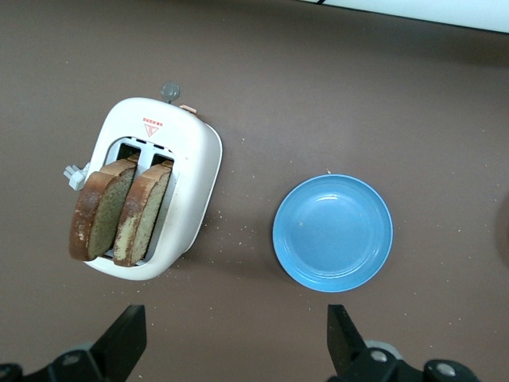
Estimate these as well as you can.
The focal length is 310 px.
To bring the bread slice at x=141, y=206 to the blue plate at x=332, y=223, should the robot move it toward the left or the right side of the image? right
Does the blue plate at x=332, y=223 measure under 50 centimetres across? yes
To end up at the bread slice, does the blue plate at x=332, y=223 have to move farther from the camera or closer to it? closer
